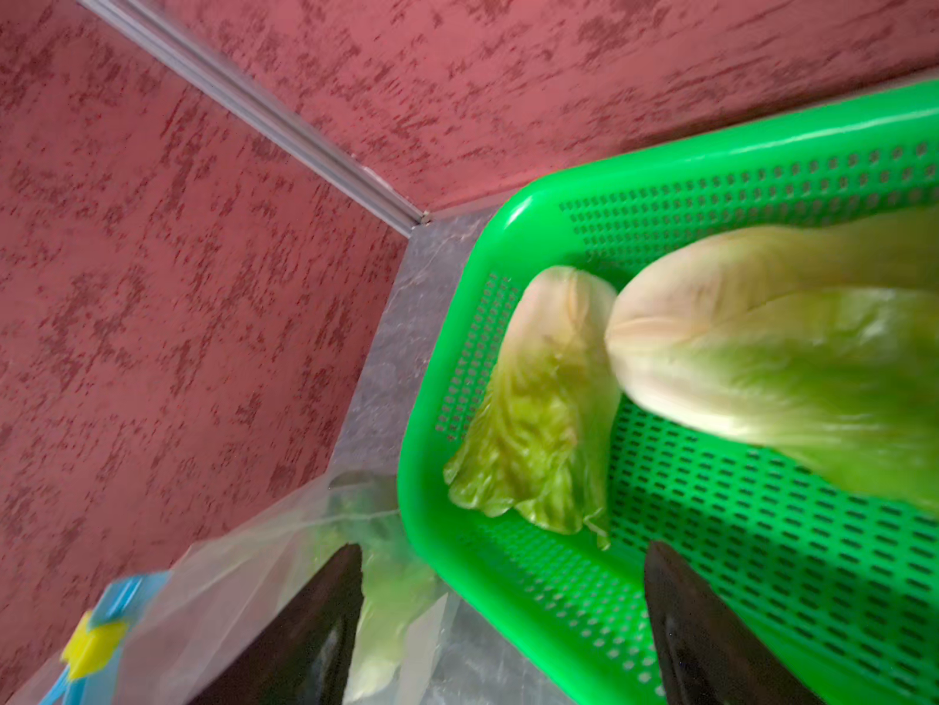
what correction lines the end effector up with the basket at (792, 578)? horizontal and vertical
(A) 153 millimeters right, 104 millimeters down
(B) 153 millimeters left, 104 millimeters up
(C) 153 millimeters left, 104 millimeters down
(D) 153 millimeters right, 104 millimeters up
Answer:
A
